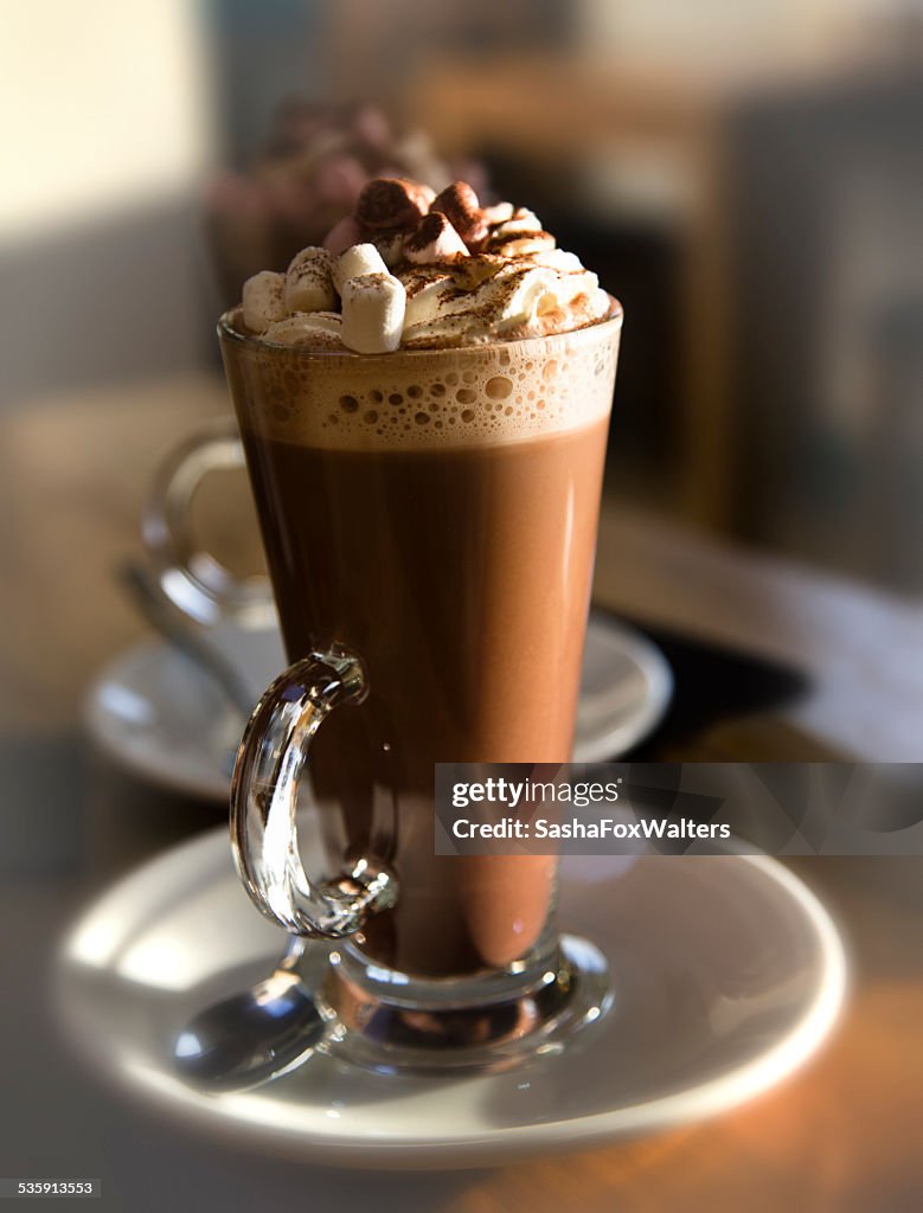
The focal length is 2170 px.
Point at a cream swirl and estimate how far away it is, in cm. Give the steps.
Pixel: (446, 273)
Edge pixels: (252, 281), (598, 281)
Apparent size = 598 - 252 = 346 px
Physical size ≈ 6.5 cm
Distance = focal length × physical size / apparent size = 2170 × 6.5 / 346 = 40.8 cm
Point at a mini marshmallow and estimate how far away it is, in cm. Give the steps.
Pixel: (372, 313)
Edge pixels: (371, 353), (375, 274)
Apparent size = √((375 - 371)² + (353 - 274)²) = 79 px
Physical size ≈ 1.4 cm
Distance = focal length × physical size / apparent size = 2170 × 1.4 / 79 = 38.5 cm
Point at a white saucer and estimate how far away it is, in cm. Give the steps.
Pixel: (613, 1079)
Edge pixels: (61, 1019), (837, 1007)
Apparent size = √((837 - 61)² + (1019 - 1007)²) = 776 px
Physical size ≈ 15.8 cm
Distance = focal length × physical size / apparent size = 2170 × 15.8 / 776 = 44.2 cm
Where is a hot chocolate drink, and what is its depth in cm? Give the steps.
Pixel: (433, 534)
Edge pixels: (421, 194), (446, 970)
Apparent size = √((446 - 421)² + (970 - 194)²) = 776 px
Physical size ≈ 15.2 cm
Distance = focal length × physical size / apparent size = 2170 × 15.2 / 776 = 42.5 cm
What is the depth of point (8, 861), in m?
0.523
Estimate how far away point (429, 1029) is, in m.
0.446
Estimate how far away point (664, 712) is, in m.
0.572
